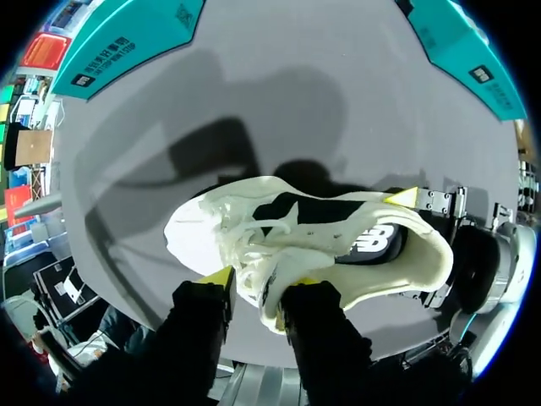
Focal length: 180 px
- estimated depth of point 246,183: 18.8 cm
- camera-to-point 125,235 distance: 26.1 cm
- point 376,103 distance from viewpoint: 16.3 cm
- distance from point 132,150 to point 125,235: 16.0 cm
- lens-to-point 295,101 distance: 18.1 cm
- depth at point 132,150: 22.8 cm
- farther target (point 330,157, point 123,176): point 123,176
